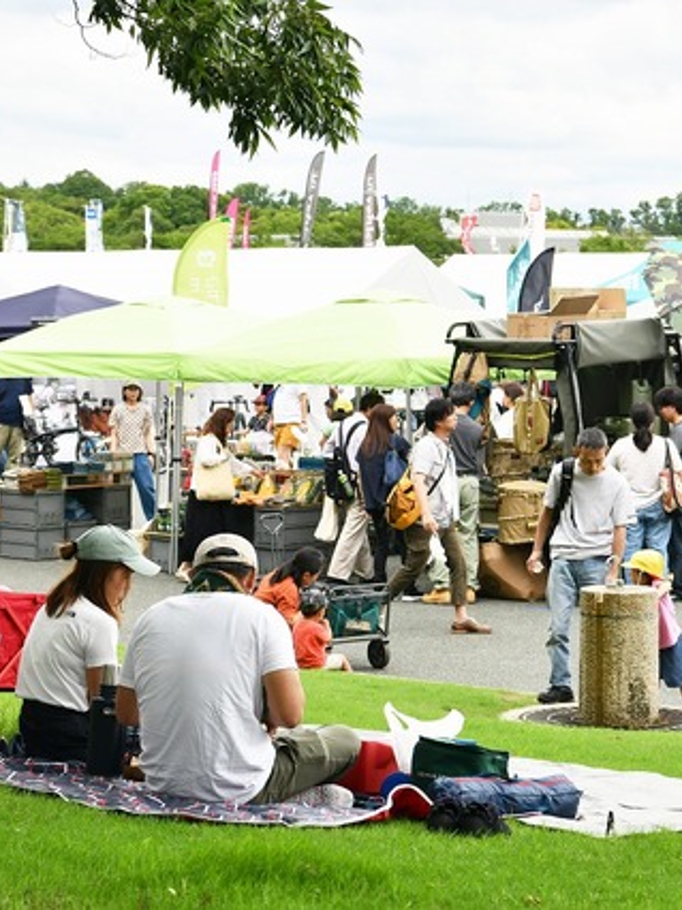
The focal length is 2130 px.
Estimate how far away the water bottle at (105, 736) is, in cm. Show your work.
Opposite edges: (110, 684), (104, 777)
True size ≈ 38.1 cm
Size in the image = √((110 − 104)² + (777 − 684)²) = 93 px
Depth = focal length × true size ÷ size in the image = 2130 × 38.1 ÷ 93 = 872.6 cm
